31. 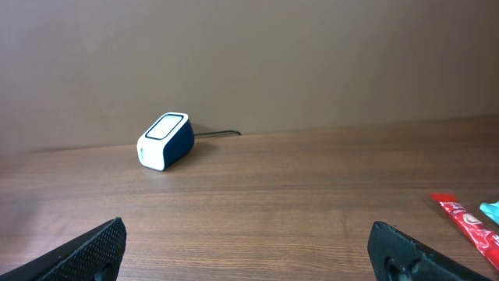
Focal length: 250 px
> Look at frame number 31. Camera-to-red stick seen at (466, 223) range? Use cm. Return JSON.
{"value_cm": 29.3}
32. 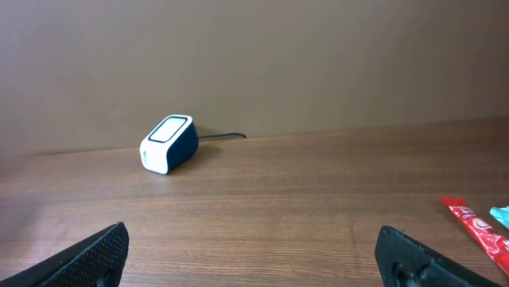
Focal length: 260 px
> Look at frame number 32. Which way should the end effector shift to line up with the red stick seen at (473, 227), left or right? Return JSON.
{"value": "right"}
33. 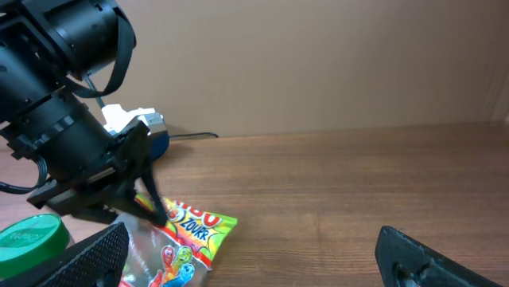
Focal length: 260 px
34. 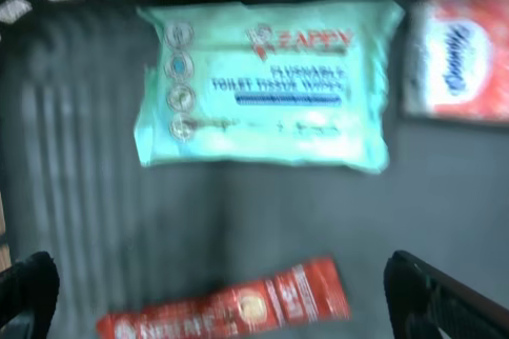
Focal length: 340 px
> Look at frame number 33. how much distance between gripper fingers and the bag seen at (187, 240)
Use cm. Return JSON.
{"value_cm": 22.8}
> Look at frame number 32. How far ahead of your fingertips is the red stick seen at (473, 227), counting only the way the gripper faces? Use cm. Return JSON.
{"value_cm": 15.8}
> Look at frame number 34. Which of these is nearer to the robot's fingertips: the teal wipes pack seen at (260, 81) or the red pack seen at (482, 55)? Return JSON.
{"value": "teal wipes pack"}
